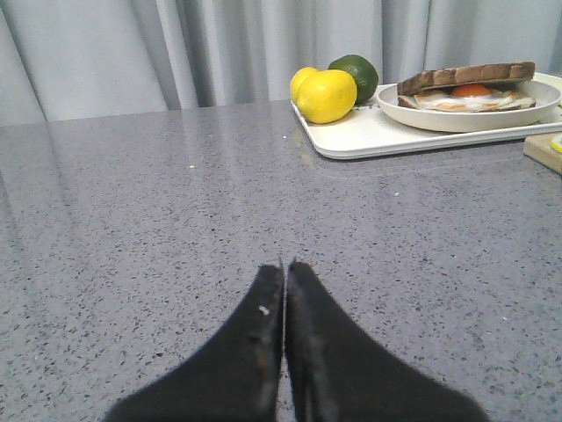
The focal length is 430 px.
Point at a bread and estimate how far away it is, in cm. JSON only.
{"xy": [500, 72], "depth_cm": 47.4}
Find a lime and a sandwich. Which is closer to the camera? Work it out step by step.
Lime: pixel (356, 65), depth ≈ 58.1 cm
Sandwich: pixel (480, 88), depth ≈ 49.0 cm
Compare the depths: 49.0 < 58.1
Answer: sandwich
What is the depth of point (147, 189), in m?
0.40
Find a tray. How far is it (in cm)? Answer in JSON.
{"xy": [365, 134], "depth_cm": 48.8}
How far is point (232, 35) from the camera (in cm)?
67.4
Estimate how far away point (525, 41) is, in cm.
72.2
